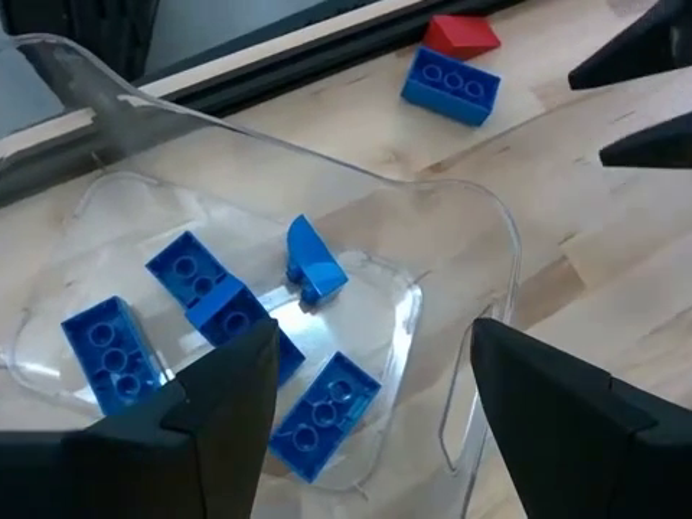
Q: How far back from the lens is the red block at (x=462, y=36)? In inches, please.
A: 13.6 in
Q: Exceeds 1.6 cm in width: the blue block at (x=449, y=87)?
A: yes
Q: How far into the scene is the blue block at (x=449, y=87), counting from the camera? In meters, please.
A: 0.329 m
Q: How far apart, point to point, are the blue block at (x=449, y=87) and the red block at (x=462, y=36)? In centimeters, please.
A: 4.9 cm
